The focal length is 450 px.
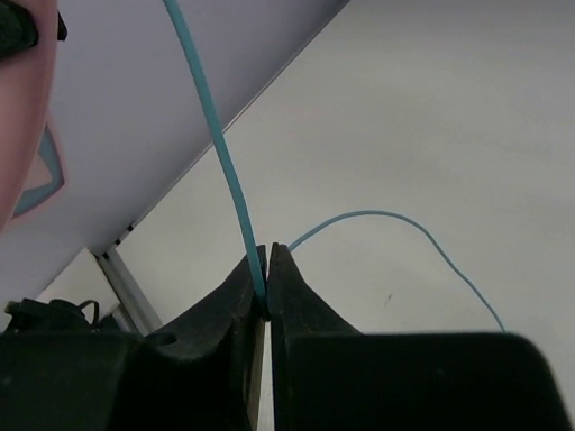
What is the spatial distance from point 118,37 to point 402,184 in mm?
477

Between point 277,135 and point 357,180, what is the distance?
180 millimetres

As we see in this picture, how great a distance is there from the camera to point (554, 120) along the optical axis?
1.382ft

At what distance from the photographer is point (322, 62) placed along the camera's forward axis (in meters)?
0.696

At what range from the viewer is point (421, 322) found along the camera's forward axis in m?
0.379

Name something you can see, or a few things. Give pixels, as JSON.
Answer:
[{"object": "thin blue cable", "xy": [210, 117]}]

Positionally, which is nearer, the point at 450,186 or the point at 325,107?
the point at 450,186

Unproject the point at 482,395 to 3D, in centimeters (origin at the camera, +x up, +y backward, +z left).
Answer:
(-1.2, -3.1, -1.3)

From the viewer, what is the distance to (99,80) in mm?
657

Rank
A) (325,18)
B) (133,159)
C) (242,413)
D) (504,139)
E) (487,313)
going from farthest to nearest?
(325,18)
(133,159)
(504,139)
(487,313)
(242,413)

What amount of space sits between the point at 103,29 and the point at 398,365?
2.368ft

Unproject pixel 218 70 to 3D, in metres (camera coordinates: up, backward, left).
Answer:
(0.251, -0.755, 0.119)

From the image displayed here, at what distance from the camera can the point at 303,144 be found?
1.968 ft

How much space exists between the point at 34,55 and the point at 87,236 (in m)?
0.628

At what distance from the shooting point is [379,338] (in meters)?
0.034

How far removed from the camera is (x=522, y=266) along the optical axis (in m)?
0.361

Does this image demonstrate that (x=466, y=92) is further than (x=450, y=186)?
Yes

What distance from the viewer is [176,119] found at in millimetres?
746
